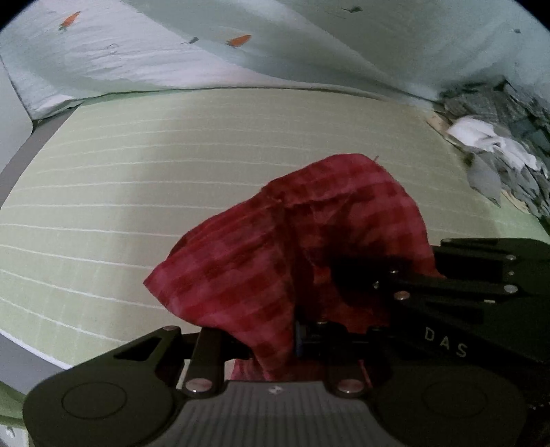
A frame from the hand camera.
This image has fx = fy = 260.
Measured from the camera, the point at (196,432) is 4 cm away.
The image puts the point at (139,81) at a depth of 48 cm.
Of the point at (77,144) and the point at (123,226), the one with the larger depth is the point at (77,144).
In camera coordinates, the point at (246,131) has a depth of 41 cm.
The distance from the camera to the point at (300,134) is 41 cm.
